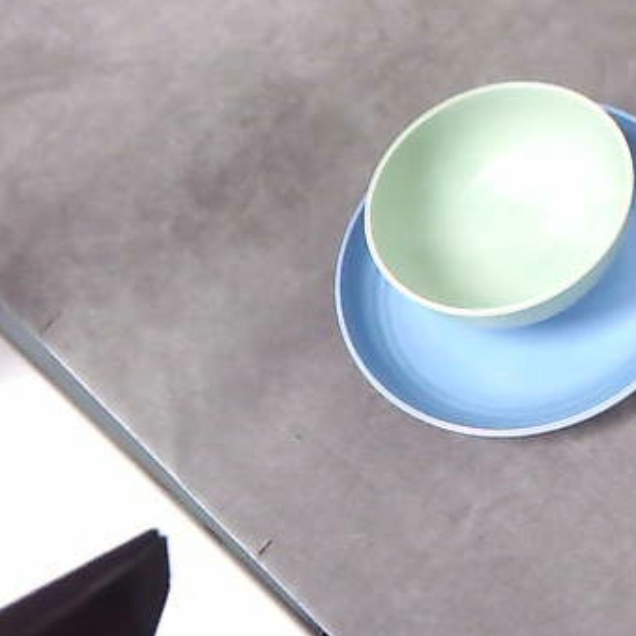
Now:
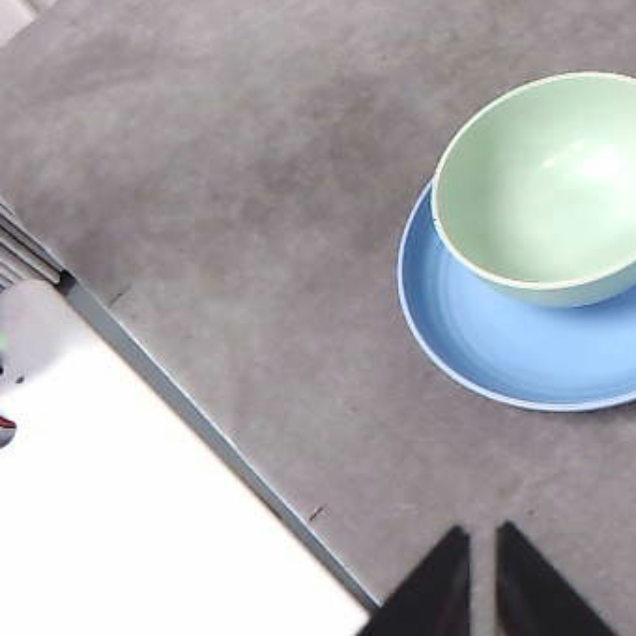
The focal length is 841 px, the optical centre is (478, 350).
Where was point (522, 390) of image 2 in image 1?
[468, 414]
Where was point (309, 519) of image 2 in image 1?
[258, 552]
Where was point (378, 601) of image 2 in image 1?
[332, 633]
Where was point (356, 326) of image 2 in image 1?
[297, 349]
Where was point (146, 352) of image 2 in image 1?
[82, 383]
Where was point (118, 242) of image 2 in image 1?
[45, 266]
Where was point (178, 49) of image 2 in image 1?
[96, 54]
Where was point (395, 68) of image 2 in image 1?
[324, 70]
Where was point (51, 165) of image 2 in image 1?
out of view
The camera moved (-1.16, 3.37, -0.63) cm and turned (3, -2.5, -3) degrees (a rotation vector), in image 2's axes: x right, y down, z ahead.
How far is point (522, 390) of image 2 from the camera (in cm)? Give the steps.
Match in image 1: (468, 414)
Lens distortion: small
Corrected for the turn = (468, 414) rotated by (-3, 2.5, 3) degrees = (500, 459)
Disparity in y = 459 − 390 = 69 px
Pixels from centre = 459 − 350 = 109 px
Depth = (focal length × move down − pixels from centre × move ahead) / disparity = (841 × 3.37 − 109 × (-0.63)) / 69 = (2834.17 − (-68.67)) / 69 = 2902.84 / 69 = 42.1 cm
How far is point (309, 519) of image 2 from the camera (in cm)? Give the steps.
Match in image 1: (258, 552)
Lens distortion: small
Corrected for the turn = (258, 552) rotated by (-3, 2.5, 3) degrees = (283, 586)
Disparity in y = 586 − 519 = 67 px
Pixels from centre = 586 − 350 = 236 px
Depth = (focal length × move down − pixels from centre × move ahead) / disparity = (841 × 3.37 − 236 × (-0.63)) / 67 = (2834.17 − (-148.68)) / 67 = 2982.85 / 67 = 44.5 cm
